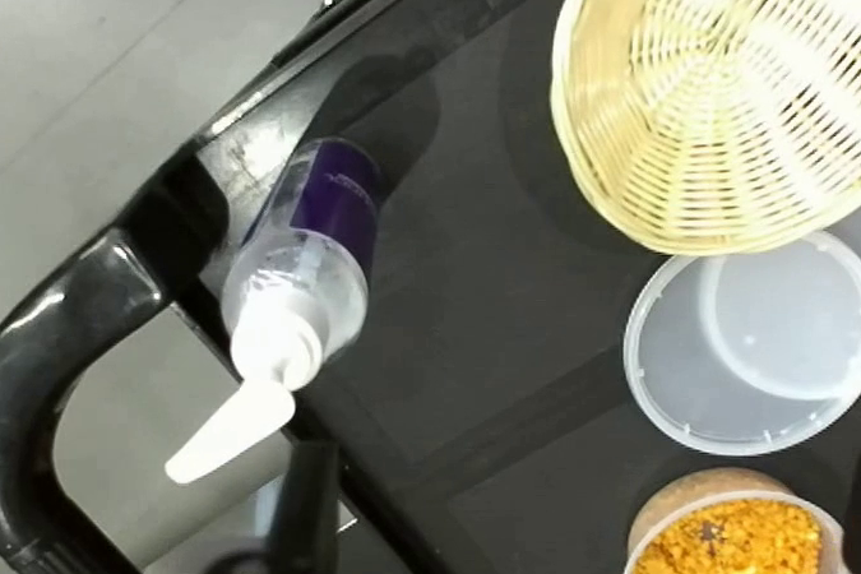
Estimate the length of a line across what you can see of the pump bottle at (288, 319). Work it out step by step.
Physical span ≈ 4.5 cm
Opposite edges: (218, 299), (355, 339)
Span in pixels = √((355 − 218)² + (339 − 299)²) = 143 px
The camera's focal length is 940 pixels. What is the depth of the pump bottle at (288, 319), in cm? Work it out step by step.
Depth = focal length × physical span / span in pixels = 940 × 4.5 / 143 = 29.6 cm
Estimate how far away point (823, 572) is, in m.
0.493
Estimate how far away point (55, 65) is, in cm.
118.9
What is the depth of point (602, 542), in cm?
52.4
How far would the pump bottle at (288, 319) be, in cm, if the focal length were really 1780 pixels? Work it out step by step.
Depth = focal length × physical span / span in pixels = 1780 × 4.5 / 143 = 56.0 cm
